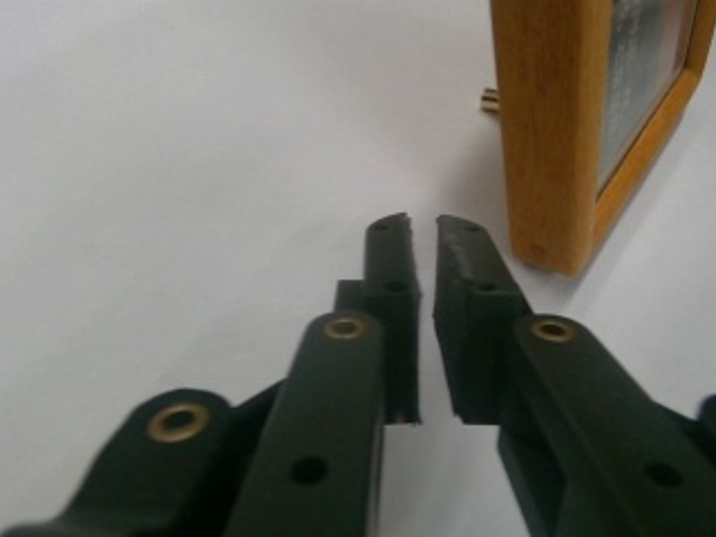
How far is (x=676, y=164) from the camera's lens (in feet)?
0.593

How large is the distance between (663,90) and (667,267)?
0.209 ft

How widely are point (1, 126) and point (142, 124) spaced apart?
0.043 m

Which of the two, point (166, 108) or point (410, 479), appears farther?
point (166, 108)

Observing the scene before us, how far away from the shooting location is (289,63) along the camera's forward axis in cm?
19.1

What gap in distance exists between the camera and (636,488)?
4.7 cm

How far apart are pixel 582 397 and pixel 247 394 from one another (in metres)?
0.091

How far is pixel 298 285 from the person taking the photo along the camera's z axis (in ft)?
0.478

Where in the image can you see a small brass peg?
(488, 101)

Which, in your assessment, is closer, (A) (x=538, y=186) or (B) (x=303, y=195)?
(A) (x=538, y=186)

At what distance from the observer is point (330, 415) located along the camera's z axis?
6.0 cm

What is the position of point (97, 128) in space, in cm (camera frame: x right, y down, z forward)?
(-8.8, -4.7, 16.9)

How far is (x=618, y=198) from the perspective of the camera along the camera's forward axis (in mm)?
149

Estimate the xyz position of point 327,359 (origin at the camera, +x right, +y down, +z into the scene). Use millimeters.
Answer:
(-4, 13, 70)

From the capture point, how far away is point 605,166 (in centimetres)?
13.5

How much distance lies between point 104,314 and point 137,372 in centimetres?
2.0

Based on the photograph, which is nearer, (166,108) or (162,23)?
(166,108)

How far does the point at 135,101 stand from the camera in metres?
0.176
